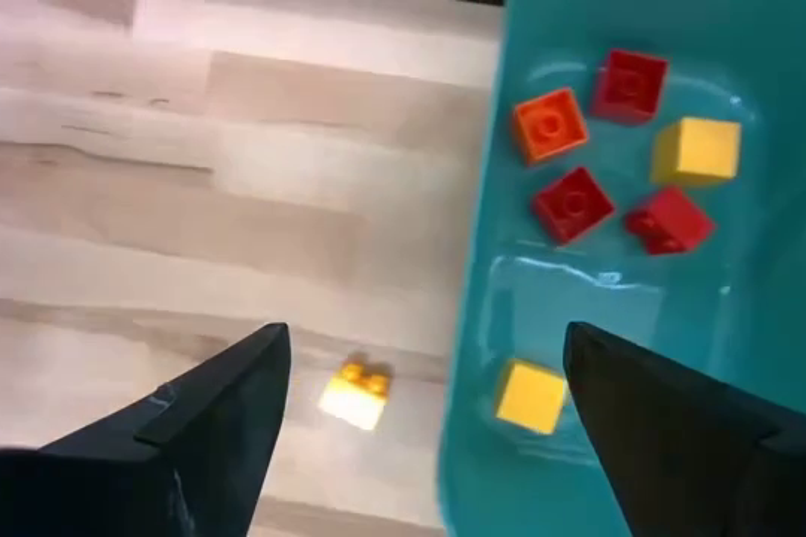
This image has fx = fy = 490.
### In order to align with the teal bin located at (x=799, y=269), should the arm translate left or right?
right

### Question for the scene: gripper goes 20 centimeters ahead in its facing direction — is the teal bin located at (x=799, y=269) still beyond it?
No

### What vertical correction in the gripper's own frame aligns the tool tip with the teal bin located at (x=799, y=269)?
Down 3.3 centimeters

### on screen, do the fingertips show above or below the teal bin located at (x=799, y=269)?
Below

